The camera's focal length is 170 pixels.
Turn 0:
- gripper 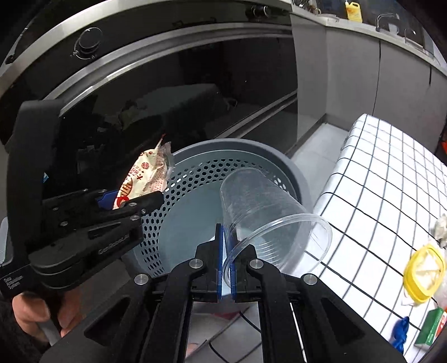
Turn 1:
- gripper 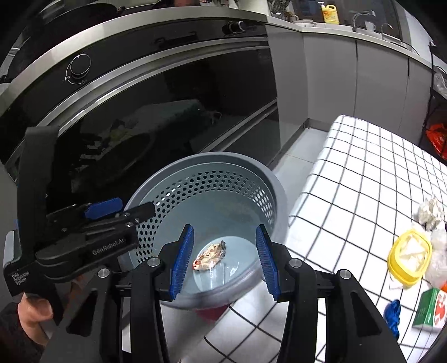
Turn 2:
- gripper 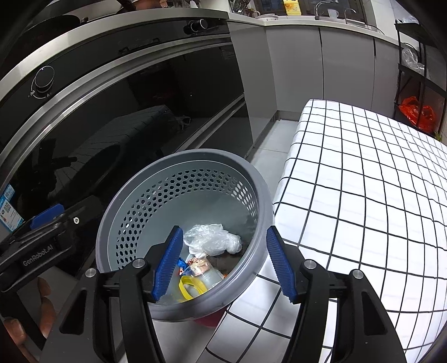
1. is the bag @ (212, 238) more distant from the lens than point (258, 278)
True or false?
True.
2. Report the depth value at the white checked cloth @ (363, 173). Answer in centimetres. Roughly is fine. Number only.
20
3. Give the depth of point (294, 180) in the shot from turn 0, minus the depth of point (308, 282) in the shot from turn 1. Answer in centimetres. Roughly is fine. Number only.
14
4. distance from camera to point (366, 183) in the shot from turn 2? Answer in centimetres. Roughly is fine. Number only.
19
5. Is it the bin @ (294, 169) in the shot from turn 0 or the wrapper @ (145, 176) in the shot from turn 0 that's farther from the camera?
bin
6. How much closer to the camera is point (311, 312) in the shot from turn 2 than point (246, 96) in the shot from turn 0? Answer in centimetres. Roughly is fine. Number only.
39
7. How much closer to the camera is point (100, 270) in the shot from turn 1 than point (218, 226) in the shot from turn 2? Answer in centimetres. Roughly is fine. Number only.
35
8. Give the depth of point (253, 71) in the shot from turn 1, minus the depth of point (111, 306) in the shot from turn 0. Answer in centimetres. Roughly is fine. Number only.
45
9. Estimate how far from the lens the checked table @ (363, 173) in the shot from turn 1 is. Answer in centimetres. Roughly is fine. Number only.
23
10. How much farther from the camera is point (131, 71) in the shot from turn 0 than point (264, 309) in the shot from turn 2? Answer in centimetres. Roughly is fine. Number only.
9
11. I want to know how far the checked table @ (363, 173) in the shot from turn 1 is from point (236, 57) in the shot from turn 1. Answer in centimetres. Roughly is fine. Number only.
48
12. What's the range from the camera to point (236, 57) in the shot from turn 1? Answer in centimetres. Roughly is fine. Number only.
42
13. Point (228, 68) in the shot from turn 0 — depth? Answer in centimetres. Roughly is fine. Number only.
35
